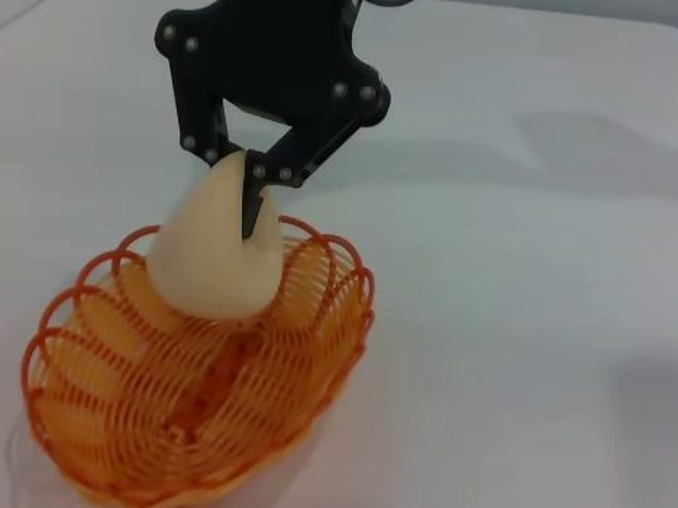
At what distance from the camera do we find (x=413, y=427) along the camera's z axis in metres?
0.376

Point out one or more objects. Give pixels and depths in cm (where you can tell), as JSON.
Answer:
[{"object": "egg yolk pastry", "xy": [212, 248]}, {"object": "yellow basket", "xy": [194, 381], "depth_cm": 36.8}]

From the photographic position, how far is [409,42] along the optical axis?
2.434 ft

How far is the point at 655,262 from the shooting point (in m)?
0.495

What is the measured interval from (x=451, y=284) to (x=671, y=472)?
142mm

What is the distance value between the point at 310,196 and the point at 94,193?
0.127 meters

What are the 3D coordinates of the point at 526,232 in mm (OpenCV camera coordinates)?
(107, -12, 511)

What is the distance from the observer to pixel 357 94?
286 mm

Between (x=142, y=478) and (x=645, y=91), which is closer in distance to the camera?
(x=142, y=478)

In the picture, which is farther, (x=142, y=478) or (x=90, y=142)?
(x=90, y=142)

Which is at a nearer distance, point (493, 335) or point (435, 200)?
point (493, 335)

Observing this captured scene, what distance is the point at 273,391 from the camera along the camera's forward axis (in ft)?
1.193

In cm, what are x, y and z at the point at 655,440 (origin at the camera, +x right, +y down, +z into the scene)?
(13.3, 7.9, 38.3)

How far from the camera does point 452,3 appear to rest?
828 millimetres

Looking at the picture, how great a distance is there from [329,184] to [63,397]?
0.821ft

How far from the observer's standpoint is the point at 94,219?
488 millimetres

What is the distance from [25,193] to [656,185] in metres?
0.384

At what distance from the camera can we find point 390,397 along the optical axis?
0.390 metres
